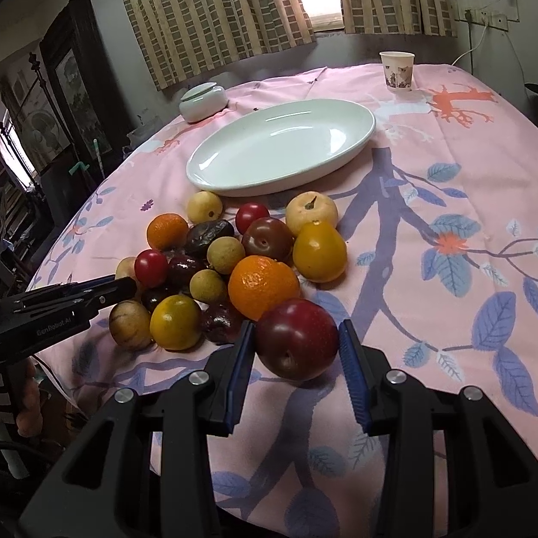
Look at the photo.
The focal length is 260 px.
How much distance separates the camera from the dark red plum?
Approximately 0.108 m
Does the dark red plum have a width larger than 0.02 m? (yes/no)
Yes
